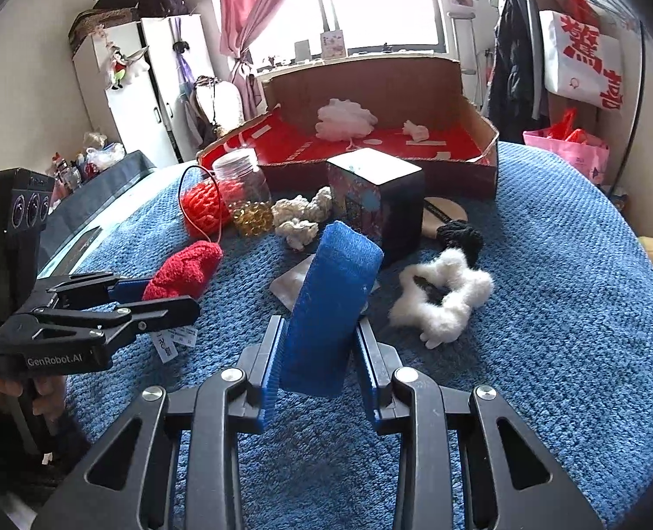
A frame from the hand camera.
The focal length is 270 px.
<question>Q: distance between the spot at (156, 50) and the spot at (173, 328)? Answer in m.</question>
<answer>2.054 metres</answer>
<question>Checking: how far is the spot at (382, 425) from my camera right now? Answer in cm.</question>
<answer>6.6 centimetres</answer>
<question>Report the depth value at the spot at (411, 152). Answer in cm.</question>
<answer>34.8 centimetres</answer>
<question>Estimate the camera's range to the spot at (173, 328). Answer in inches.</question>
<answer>5.6 inches</answer>
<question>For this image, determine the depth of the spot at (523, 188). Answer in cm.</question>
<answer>24.1 centimetres</answer>
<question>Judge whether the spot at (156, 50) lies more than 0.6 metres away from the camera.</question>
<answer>yes</answer>
